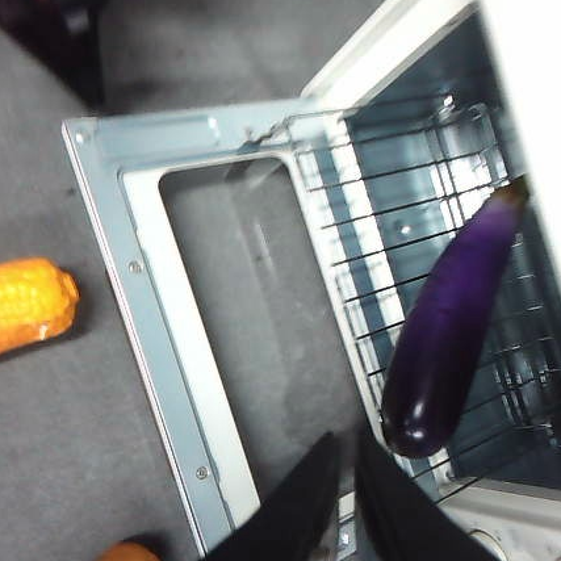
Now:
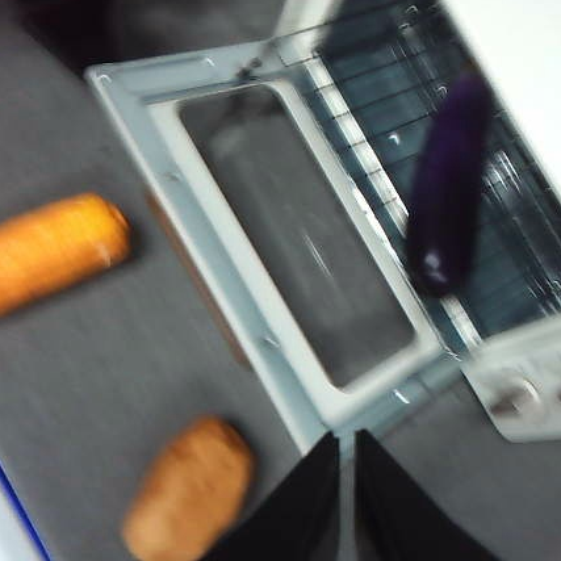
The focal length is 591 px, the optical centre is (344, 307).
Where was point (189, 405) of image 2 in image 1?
[112, 519]
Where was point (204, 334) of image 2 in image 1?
[145, 432]
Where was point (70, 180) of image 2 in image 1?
[17, 223]
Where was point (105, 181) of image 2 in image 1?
[61, 231]
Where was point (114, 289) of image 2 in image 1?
[47, 366]
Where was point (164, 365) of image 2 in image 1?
[90, 467]
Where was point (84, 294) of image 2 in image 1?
[8, 369]
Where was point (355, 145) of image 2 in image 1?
[357, 236]
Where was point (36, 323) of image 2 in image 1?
out of view
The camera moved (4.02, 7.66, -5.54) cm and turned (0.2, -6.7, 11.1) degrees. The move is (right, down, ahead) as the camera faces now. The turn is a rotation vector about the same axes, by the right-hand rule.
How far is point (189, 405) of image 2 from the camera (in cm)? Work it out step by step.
In image 1: (112, 519)
Lens distortion: small
With the camera's turn undone = (112, 519) rotated by (-0.2, 6.7, -11.1) degrees = (231, 547)
Disparity in y = 547 - 405 = 142 px
Pixels from centre = 547 - 307 = 240 px
Depth = (focal length * move down - pixels from centre * move ahead) / disparity = (591 * 7.66 - 240 * (-5.54)) / 142 = (4527.06 - (-1329.6)) / 142 = 5856.66 / 142 = 41.2 cm
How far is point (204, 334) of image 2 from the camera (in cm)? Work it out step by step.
In image 1: (145, 432)
Lens distortion: small
With the camera's turn undone = (145, 432) rotated by (-0.2, 6.7, -11.1) degrees = (246, 459)
Disparity in y = 459 - 334 = 125 px
Pixels from centre = 459 - 307 = 152 px
Depth = (focal length * move down - pixels from centre * move ahead) / disparity = (591 * 7.66 - 152 * (-5.54)) / 125 = (4527.06 - (-842.08)) / 125 = 5369.14 / 125 = 43.0 cm
